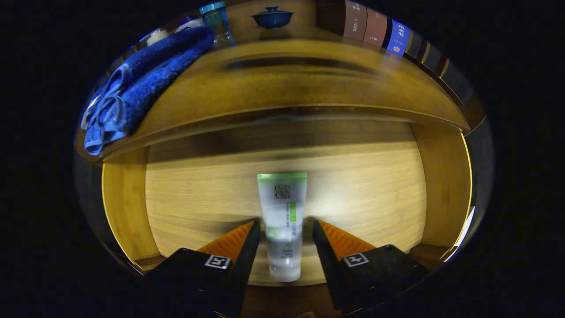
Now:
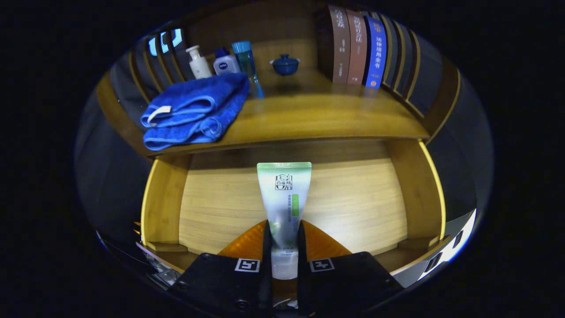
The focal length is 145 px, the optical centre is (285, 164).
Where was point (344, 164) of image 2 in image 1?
[361, 148]
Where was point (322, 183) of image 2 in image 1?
[330, 176]
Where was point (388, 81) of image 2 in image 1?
[412, 52]
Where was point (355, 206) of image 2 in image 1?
[375, 212]
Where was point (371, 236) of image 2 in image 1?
hidden
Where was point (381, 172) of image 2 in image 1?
[405, 161]
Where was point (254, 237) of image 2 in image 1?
on the gripper
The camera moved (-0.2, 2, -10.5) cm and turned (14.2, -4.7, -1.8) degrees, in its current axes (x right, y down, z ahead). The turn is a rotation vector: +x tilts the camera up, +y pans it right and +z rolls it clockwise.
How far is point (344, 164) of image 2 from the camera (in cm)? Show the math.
Match in image 1: (361, 148)
Lens distortion: too large to triangulate
Estimated depth ≈ 26.2 cm
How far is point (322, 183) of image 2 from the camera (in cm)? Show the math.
Match in image 1: (330, 176)
Lens distortion: small
Corrected for the turn = (330, 176) rotated by (-14.2, 4.7, 1.8) degrees = (345, 217)
Shift in y = 217 − 183 = 34 px
Pixels from centre = 217 − 164 = 53 px
Depth = (focal length × move down − pixels from centre × move ahead) / shift = (145 × 2 − 53 × (-10.5)) / 34 = (290 − (-556.5)) / 34 = 846.5 / 34 = 24.9 cm
